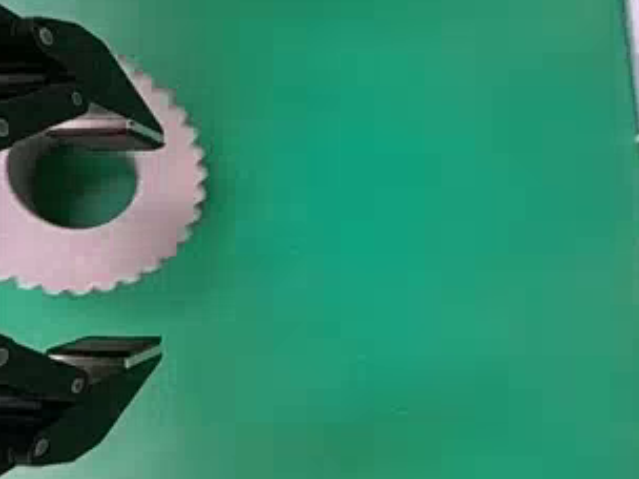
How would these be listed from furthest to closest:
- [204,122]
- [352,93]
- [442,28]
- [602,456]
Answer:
[602,456], [442,28], [352,93], [204,122]

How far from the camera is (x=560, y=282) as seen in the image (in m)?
0.380

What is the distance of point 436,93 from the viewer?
33.9 cm

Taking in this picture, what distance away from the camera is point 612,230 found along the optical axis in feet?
1.333

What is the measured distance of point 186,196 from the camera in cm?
25.1

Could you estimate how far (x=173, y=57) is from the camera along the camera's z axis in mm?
274

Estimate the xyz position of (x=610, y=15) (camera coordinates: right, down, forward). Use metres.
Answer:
(0.281, -0.217, 0.415)

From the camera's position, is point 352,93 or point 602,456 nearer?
point 352,93

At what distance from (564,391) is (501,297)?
11.2 centimetres

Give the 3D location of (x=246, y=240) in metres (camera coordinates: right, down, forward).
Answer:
(-0.044, 0.001, 0.286)

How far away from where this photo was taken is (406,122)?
0.329 metres

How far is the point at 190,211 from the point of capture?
0.251 meters

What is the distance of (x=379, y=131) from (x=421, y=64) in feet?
0.216

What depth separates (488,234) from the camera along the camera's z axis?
353 millimetres

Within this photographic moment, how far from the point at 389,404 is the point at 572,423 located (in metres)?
0.190

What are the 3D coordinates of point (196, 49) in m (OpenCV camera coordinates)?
(-0.073, -0.114, 0.278)

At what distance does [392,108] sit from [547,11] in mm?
193

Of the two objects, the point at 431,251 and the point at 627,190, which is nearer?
the point at 431,251

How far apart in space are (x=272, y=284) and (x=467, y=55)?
236mm

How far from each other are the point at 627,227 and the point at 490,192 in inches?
6.76

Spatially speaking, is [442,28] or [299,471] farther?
[442,28]

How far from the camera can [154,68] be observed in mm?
270

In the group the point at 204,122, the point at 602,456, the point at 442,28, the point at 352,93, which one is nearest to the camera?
the point at 204,122
